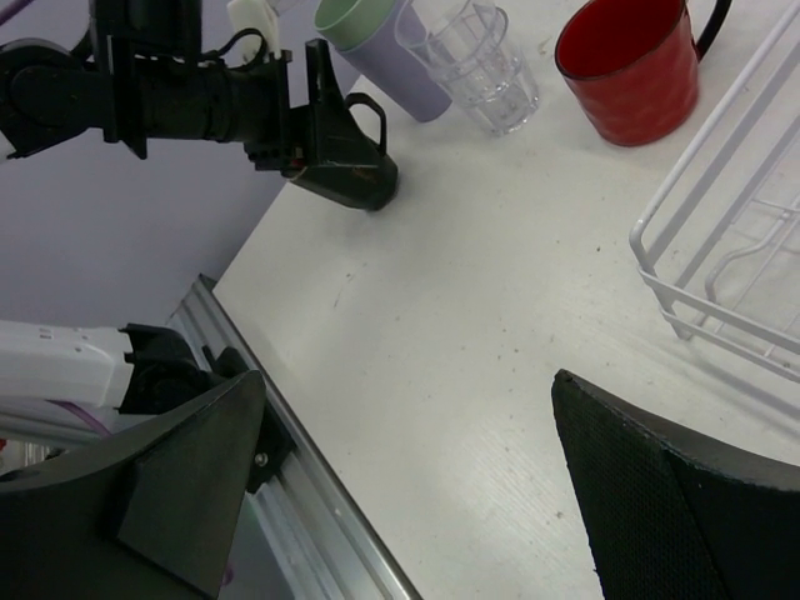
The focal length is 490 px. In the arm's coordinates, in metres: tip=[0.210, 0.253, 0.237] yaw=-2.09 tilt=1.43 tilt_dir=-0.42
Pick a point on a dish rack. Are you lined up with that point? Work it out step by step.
Dish rack: at (706, 246)
Spot straight below the gripper: (623, 480)
Gap right in the image ≈ 0.086 m
Gap up in the image ≈ 0.111 m
Image right, in the arm's axes = (cos(yaw), sin(yaw)) = (cos(-2.09), sin(-2.09)) = (-0.496, -0.868)
Image up, in the arm's axes = (-sin(yaw), cos(yaw)) = (0.868, -0.496)
Move = gap right × image right + gap up × image up = 0.086 × (-0.496, -0.868) + 0.111 × (0.868, -0.496) = (0.054, -0.130) m
Goal = tip + move = (0.210, 0.253) + (0.054, -0.130) = (0.264, 0.123) m
Length of the move = √(0.054² + (-0.130)²) = 0.141 m
Lined up (within 0.02 m)? 0.141 ≥ 0.02, so no
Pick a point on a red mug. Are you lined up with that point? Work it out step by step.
Red mug: at (654, 84)
Spot straight below the gripper: (623, 480)
Gap right in the image ≈ 0.091 m
Gap up in the image ≈ 0.242 m
Image right, in the arm's axes = (cos(yaw), sin(yaw)) = (cos(-2.09), sin(-2.09)) = (-0.496, -0.868)
Image up, in the arm's axes = (-sin(yaw), cos(yaw)) = (0.868, -0.496)
Move = gap right × image right + gap up × image up = 0.091 × (-0.496, -0.868) + 0.242 × (0.868, -0.496) = (0.165, -0.199) m
Goal = tip + move = (0.210, 0.253) + (0.165, -0.199) = (0.375, 0.054) m
Length of the move = √(0.165² + (-0.199)²) = 0.259 m
Lined up (within 0.02 m)? 0.259 ≥ 0.02, so no
